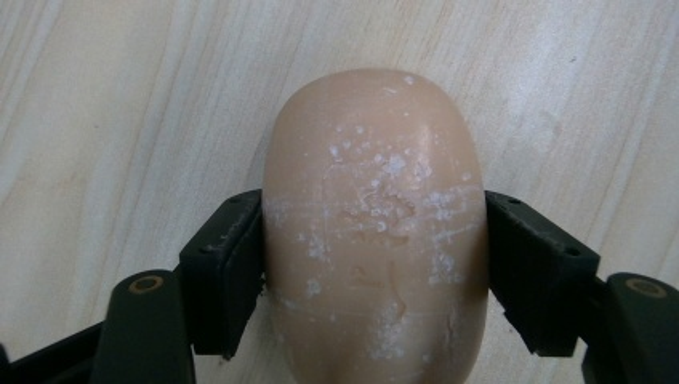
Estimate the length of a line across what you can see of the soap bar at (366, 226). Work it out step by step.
Real size ≈ 5.1 cm
Edge pixels: (265, 229), (486, 224)
Size in the image = √((486 − 265)² + (229 − 224)²) = 221 px
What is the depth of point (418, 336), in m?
0.07
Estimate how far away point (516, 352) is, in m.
0.11
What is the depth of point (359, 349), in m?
0.07
